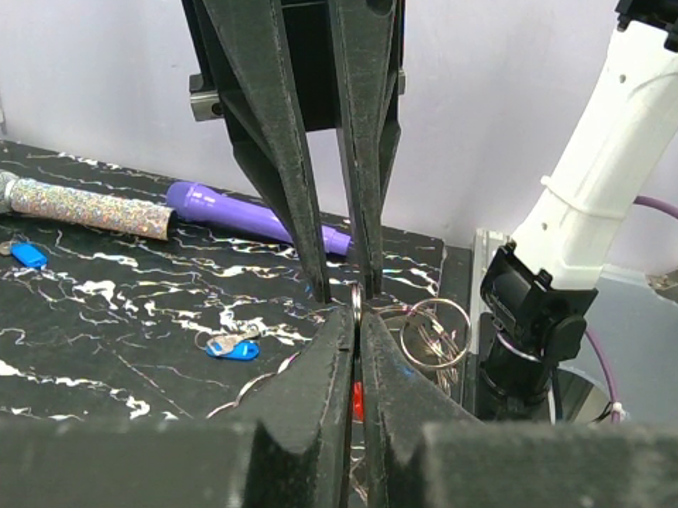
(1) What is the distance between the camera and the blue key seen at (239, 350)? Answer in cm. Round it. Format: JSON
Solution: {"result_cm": 53}
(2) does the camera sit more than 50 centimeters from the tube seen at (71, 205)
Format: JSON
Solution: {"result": true}
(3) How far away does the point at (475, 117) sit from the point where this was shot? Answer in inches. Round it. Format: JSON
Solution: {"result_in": 27}
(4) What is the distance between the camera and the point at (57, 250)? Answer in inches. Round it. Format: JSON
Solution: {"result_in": 25}
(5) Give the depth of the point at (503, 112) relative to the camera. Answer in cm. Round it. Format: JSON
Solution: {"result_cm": 68}
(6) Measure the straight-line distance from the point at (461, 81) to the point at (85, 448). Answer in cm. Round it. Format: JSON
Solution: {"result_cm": 69}
